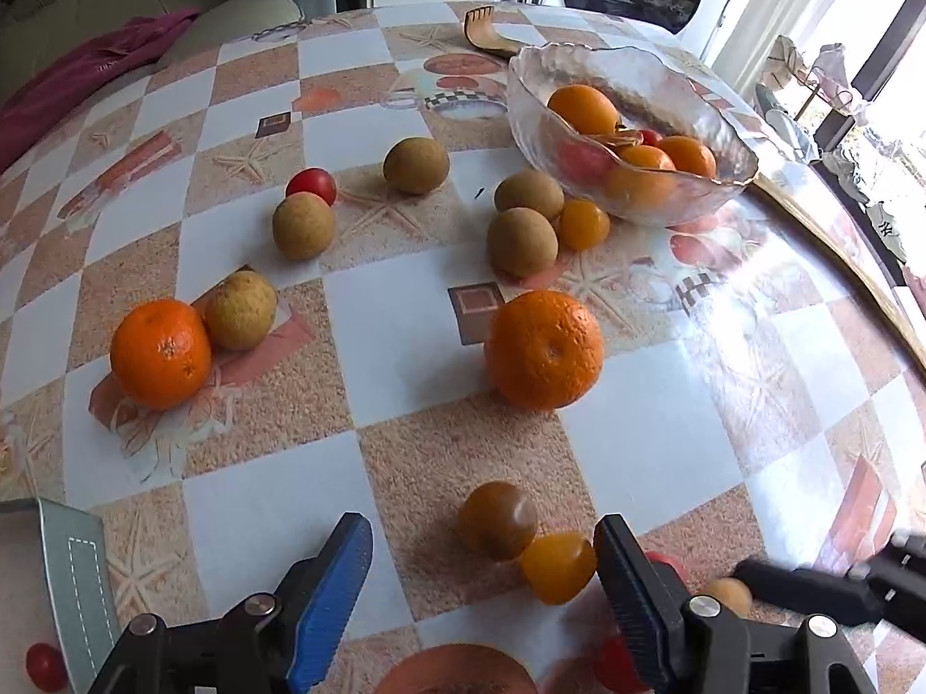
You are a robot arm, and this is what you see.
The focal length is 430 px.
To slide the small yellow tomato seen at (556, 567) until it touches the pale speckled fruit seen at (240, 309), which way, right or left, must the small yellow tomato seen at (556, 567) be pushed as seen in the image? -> left
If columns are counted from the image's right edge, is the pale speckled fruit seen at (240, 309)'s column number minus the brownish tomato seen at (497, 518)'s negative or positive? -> positive
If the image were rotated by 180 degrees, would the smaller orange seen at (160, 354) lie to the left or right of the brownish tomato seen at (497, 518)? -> right
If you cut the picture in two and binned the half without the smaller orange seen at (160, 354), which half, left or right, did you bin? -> right
